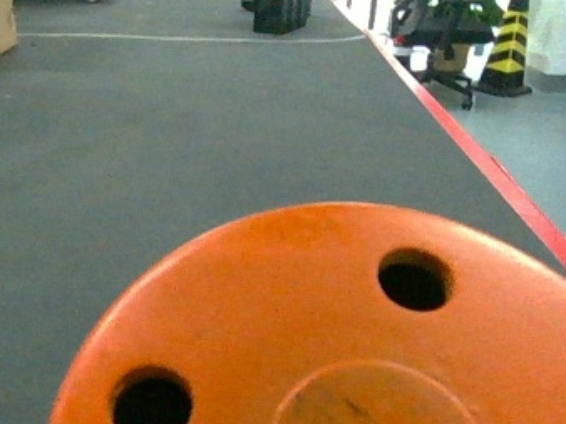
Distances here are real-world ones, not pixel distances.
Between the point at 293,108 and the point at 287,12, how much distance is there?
613 millimetres

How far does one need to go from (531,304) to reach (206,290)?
0.038 m

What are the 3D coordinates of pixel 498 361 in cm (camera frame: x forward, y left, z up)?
(7.7, -2.4, -1.7)

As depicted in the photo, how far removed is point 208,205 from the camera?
723 millimetres

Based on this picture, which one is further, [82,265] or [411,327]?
[82,265]

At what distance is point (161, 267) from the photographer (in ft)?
0.274

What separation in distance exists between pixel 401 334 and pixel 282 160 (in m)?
0.788

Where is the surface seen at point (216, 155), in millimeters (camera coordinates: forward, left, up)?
(860, 85, 70)

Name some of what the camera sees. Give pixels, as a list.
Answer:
- yellow-black cone (511, 41)

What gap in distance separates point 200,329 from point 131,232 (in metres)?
0.585

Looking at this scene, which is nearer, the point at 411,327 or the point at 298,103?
the point at 411,327

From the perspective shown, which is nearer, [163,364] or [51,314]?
[163,364]

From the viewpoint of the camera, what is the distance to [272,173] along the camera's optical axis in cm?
81.9

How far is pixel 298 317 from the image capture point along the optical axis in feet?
0.258

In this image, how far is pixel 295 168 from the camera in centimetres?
83.6

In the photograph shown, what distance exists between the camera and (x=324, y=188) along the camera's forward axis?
2.580 feet

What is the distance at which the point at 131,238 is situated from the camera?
63.4cm

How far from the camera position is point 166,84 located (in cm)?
114.7
